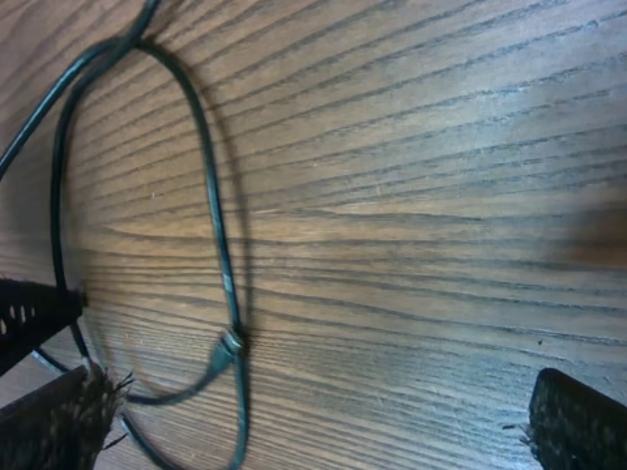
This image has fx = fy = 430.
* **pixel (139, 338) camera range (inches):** 9.5
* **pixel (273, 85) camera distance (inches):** 6.2
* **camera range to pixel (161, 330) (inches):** 9.0
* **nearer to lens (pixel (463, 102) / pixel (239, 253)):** pixel (463, 102)
